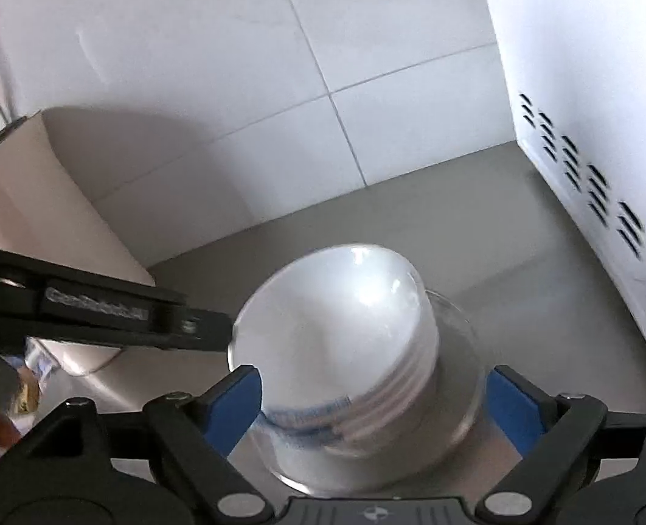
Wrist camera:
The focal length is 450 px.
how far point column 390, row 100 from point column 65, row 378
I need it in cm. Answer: 40.8 centimeters
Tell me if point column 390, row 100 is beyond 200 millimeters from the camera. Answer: Yep
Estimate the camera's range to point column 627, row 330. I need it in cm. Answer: 20.1 centimeters
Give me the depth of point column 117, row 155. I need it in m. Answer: 0.417 meters
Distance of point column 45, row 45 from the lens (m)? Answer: 0.336 meters
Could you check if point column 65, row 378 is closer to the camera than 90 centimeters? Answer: Yep
